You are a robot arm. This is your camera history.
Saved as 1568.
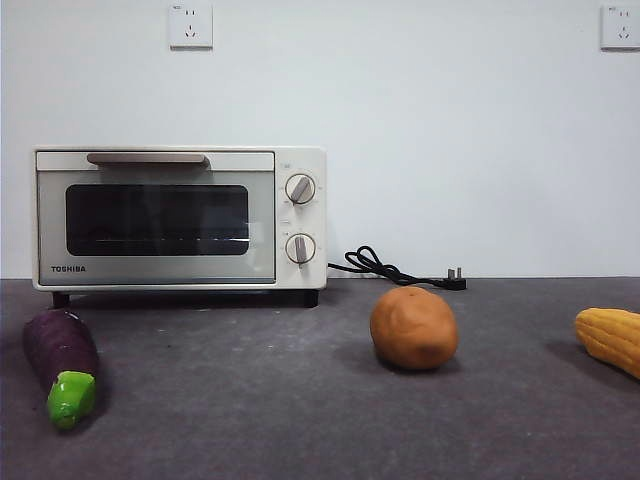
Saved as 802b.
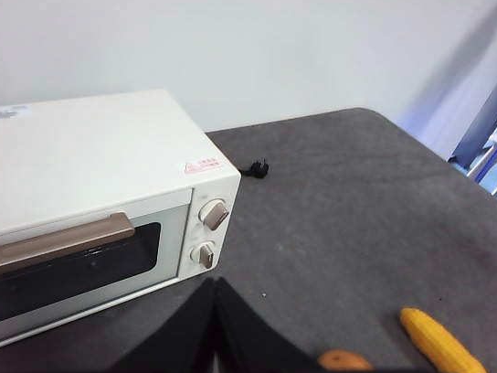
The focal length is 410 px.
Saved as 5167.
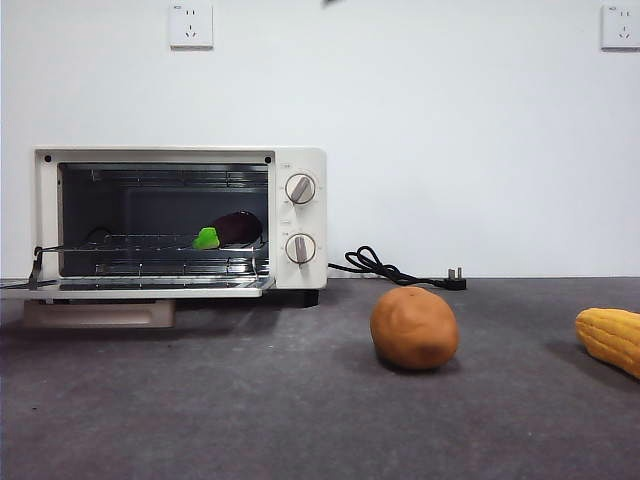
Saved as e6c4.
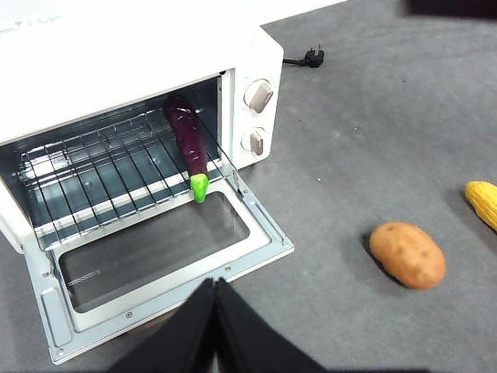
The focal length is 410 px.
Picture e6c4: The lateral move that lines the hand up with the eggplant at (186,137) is 4 cm left.
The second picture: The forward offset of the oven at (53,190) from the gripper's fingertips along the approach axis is 28 cm.
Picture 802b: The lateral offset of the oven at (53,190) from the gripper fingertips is 16 cm left.
